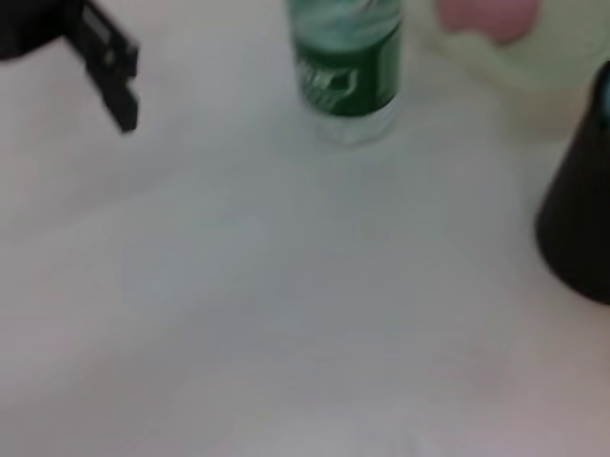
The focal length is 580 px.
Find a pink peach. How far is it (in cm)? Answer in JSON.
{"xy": [486, 19], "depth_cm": 35.8}
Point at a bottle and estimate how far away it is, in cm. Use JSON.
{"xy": [348, 67], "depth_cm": 29.8}
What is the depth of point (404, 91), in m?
0.372
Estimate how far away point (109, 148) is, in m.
0.367
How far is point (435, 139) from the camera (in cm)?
35.0
